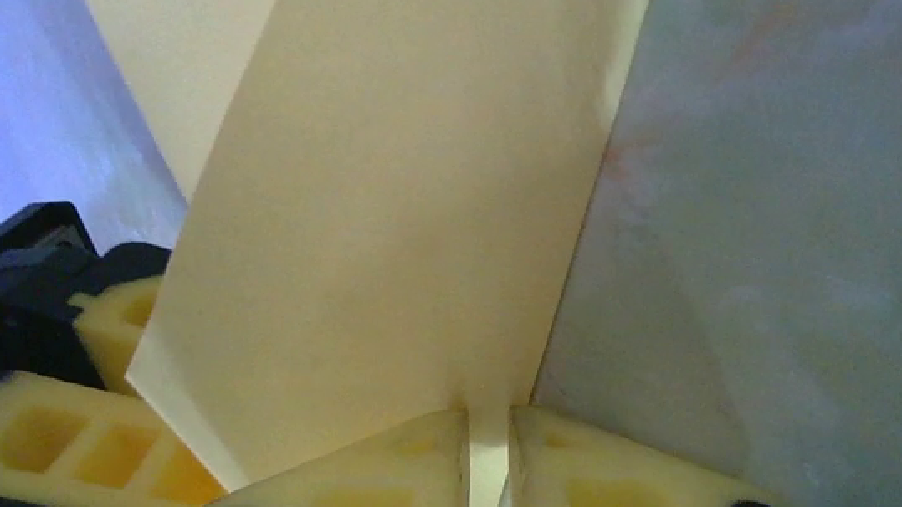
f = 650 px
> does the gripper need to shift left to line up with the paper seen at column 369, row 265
Yep
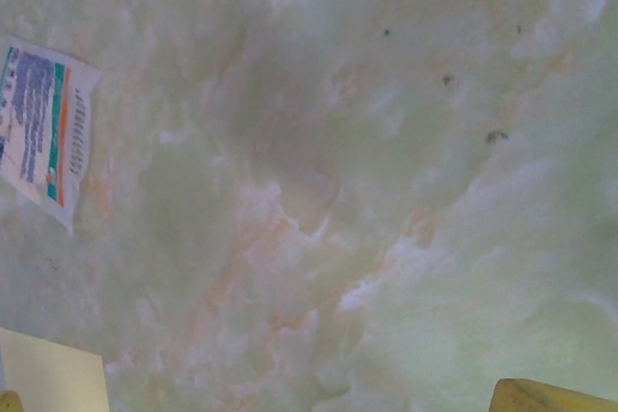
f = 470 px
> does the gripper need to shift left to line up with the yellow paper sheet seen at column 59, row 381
Yep
